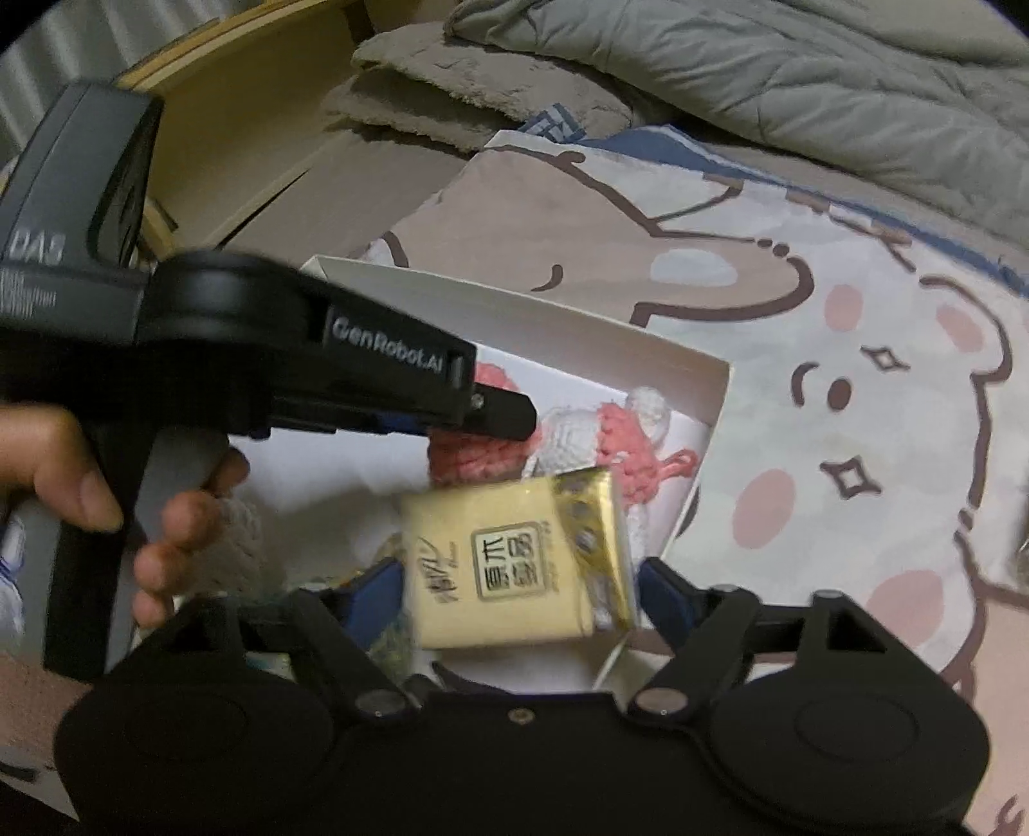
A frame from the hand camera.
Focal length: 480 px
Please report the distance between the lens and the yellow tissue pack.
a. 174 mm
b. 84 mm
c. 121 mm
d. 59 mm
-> c
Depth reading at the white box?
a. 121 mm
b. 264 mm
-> b
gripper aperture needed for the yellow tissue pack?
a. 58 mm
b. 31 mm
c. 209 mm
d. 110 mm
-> a
